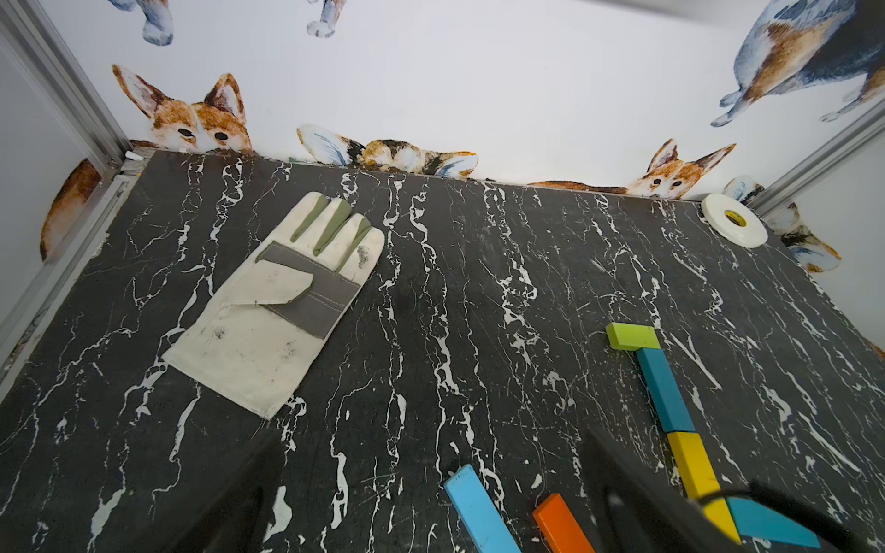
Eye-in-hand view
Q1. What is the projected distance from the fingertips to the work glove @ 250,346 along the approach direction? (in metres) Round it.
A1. I'd say 0.19 m.

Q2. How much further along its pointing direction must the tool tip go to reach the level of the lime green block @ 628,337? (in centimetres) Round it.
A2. Still 26 cm.

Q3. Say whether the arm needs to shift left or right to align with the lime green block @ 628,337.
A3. For the lime green block @ 628,337, it's right.

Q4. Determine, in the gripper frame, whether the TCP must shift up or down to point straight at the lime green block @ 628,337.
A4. Go down.

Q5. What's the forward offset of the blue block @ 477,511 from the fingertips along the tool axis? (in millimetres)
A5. Around 88 mm to go.

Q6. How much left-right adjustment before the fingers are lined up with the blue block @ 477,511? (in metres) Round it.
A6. Close to 0.04 m to the right.

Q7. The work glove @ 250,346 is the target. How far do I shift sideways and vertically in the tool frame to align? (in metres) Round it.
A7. Go 0.19 m to the left and 0.12 m down.

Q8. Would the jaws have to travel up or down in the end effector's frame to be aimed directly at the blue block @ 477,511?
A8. It's down.

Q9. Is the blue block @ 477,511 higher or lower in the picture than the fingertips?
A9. In the picture, the blue block @ 477,511 appears lower than the fingertips.

